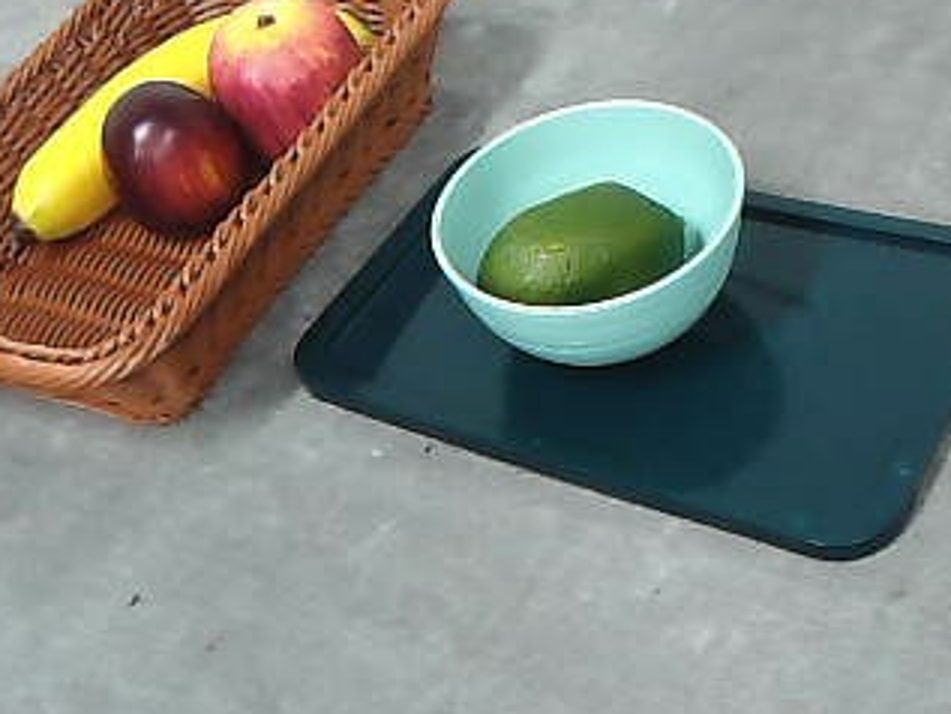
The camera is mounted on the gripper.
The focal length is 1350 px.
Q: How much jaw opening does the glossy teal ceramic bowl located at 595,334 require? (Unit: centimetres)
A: Approx. 11.7 centimetres.
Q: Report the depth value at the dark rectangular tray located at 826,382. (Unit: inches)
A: Approx. 19.8 inches.
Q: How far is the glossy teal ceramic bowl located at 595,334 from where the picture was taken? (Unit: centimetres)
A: Approx. 49.0 centimetres.
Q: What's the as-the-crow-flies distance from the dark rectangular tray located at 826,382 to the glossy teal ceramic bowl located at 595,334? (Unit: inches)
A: Approx. 3.5 inches.
